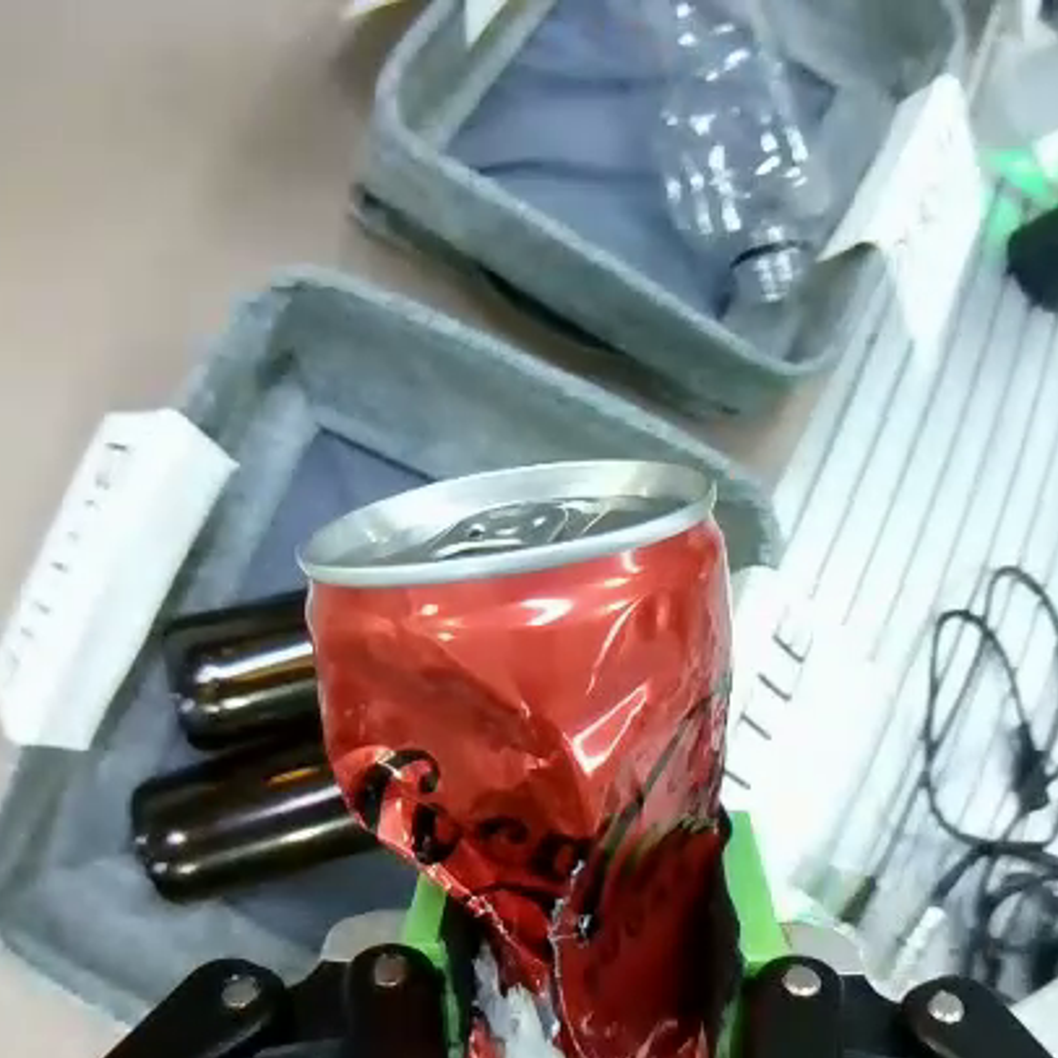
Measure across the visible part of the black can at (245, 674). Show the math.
True size ~ 4.7 cm
Edge pixels: (231, 612), (258, 731)
Size in the image = sqrt((258 - 231)**2 + (731 - 612)**2) = 122 px
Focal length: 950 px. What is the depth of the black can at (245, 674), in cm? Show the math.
Depth = focal length * true size / size in the image = 950 * 4.7 / 122 = 36.6 cm
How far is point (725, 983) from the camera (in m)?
0.118
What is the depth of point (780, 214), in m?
0.454
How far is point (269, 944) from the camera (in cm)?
38.8
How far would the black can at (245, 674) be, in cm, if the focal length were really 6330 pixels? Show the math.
Depth = focal length * true size / size in the image = 6330 * 4.7 / 122 = 243.9 cm
